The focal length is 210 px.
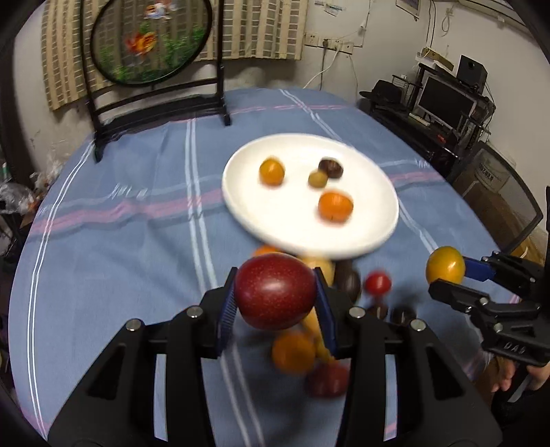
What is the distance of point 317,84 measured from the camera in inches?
42.79

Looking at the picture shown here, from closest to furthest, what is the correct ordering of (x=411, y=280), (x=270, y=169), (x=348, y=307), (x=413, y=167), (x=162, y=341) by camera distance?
1. (x=162, y=341)
2. (x=348, y=307)
3. (x=411, y=280)
4. (x=270, y=169)
5. (x=413, y=167)

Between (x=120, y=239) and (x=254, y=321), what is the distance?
0.761 feet

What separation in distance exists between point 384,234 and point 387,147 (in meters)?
0.306

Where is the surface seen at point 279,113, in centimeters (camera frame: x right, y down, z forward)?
(1.3, -27.2, 49.9)

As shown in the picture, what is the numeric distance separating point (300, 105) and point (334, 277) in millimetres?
511

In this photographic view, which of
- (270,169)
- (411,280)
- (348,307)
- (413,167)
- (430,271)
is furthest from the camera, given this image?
(413,167)

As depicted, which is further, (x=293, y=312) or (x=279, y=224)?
(x=279, y=224)

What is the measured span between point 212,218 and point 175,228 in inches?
2.05

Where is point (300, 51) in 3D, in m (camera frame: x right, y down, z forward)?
(0.130, -0.846, 0.815)

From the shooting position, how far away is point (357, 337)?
6.4 centimetres

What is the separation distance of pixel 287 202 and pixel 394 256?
165 mm

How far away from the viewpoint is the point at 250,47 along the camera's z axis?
31.84 inches

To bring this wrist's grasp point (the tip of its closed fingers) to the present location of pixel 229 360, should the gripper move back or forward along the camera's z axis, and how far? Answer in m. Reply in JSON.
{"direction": "forward", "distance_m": 0.028}

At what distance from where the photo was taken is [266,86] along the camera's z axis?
1.044m

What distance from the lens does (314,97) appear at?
23.65 inches

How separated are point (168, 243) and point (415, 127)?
1.182m

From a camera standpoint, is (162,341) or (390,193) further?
(390,193)

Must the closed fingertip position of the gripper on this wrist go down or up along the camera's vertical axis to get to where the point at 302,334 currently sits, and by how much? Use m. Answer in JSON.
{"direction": "down", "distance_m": 0.066}

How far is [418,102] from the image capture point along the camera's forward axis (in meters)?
1.159

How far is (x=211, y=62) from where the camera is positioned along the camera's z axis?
84.4 centimetres

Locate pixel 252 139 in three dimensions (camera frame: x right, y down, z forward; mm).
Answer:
(-46, -163, 414)

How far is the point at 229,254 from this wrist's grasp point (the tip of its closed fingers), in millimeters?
120

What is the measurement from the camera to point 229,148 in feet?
1.270

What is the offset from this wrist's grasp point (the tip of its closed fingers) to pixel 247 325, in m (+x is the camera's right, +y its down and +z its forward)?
(-0.026, 0.067, 0.052)

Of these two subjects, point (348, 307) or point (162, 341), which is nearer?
point (162, 341)

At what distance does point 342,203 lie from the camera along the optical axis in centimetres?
24.6
